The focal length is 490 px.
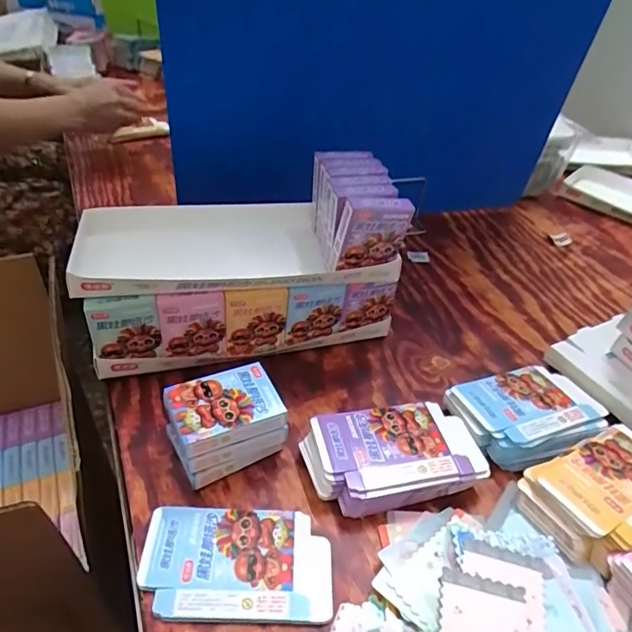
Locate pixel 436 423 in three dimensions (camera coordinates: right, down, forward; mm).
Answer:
(117, 104, 474)

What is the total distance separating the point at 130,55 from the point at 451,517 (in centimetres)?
133.5

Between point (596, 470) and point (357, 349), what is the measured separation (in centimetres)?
27.2

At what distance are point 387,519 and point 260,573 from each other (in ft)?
0.394

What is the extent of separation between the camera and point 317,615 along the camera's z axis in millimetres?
369

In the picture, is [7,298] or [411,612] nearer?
[411,612]

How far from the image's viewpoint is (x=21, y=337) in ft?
2.234

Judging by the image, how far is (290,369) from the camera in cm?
55.8

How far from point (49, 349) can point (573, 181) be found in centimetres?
101.4

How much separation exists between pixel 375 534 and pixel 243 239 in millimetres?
370

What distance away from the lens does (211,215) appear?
58.9cm

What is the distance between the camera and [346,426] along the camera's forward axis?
467 mm

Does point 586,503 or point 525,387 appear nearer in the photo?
point 586,503

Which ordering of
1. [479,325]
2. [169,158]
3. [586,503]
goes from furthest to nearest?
1. [169,158]
2. [479,325]
3. [586,503]

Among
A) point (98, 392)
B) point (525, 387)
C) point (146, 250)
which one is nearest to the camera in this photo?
point (525, 387)

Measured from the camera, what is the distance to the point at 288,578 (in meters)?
0.385

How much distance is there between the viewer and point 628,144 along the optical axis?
112.7cm

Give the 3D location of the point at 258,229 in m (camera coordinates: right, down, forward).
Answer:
(-0.071, -0.107, 0.612)

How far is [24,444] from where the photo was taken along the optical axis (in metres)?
0.715

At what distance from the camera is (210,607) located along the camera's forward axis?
365 mm

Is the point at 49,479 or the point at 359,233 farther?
the point at 49,479

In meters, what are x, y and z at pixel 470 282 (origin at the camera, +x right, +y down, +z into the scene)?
(0.227, -0.050, 0.722)

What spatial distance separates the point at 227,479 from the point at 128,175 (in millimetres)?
616
